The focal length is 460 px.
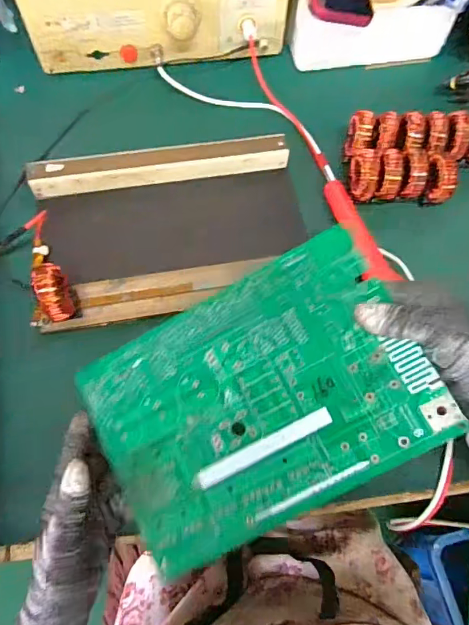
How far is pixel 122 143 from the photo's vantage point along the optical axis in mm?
615

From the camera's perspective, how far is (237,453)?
351 mm

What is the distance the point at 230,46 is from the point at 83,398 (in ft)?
1.68

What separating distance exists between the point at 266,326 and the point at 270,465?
0.361 ft

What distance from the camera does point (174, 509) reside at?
348mm

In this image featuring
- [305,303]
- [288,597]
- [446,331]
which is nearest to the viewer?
[446,331]

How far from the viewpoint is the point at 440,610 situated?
2.594 ft

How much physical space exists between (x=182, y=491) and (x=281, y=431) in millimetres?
92

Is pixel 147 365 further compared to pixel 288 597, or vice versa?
pixel 288 597

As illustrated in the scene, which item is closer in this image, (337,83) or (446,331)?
(446,331)

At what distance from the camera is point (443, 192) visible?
547 mm

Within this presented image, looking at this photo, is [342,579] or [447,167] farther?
[447,167]

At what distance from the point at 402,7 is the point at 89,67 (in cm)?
40.9

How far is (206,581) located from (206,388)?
258 millimetres

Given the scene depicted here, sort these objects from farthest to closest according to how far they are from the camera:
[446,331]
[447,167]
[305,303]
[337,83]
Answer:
[337,83], [447,167], [305,303], [446,331]

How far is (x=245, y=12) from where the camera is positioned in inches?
24.20

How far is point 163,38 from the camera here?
0.62m

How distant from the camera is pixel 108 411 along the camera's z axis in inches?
15.05

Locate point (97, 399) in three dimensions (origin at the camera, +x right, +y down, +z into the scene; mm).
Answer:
(-117, 75, 386)

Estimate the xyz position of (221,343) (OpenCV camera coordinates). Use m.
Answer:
(-0.010, 0.026, 0.376)

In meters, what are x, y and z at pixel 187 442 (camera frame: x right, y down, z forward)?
(-0.038, 0.105, 0.360)

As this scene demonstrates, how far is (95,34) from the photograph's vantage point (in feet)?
2.01

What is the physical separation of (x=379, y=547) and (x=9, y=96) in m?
0.72
